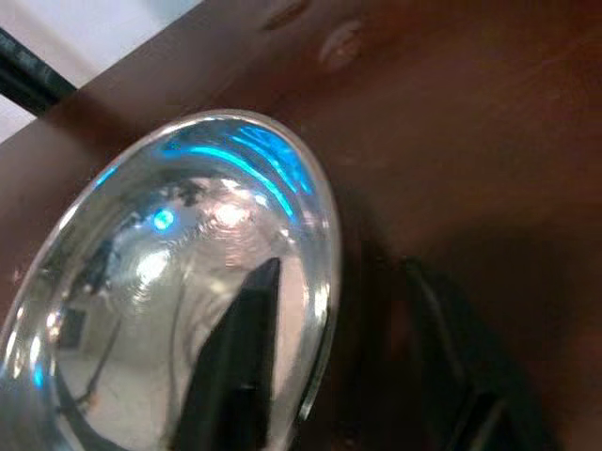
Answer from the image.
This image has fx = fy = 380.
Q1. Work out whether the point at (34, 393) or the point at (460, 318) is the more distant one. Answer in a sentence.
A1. The point at (34, 393) is farther.

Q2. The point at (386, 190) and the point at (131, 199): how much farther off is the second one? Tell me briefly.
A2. Roughly 3.5 cm farther from the camera.

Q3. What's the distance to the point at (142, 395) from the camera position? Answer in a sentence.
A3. It's about 15.6 cm away.

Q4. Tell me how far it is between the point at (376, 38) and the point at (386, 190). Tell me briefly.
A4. Somewhere around 10.2 cm.

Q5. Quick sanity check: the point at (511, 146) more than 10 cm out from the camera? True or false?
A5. true

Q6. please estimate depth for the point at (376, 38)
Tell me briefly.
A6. Close to 20.7 cm.

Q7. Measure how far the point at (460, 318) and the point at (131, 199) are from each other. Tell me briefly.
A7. Straight line: 16.4 cm.

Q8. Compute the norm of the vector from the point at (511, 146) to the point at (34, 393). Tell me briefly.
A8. Estimated: 22.1 cm.

